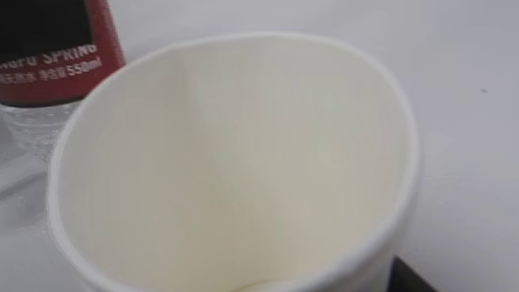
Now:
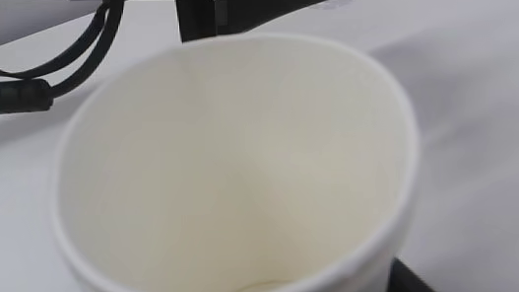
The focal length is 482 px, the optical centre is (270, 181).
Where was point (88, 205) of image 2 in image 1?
moved
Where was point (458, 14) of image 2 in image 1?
[210, 8]
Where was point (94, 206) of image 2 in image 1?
moved
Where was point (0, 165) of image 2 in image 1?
out of view
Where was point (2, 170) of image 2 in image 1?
out of view
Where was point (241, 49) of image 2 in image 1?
moved
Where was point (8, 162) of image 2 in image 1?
out of view
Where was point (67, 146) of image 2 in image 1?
moved
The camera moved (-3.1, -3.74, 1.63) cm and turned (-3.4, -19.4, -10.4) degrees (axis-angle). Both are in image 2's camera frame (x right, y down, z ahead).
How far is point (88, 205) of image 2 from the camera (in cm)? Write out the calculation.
Match in image 1: it moved, so can't triangulate
Depth ≈ 9.6 cm
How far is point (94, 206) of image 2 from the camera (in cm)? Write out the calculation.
Match in image 1: it moved, so can't triangulate
Depth ≈ 9.8 cm
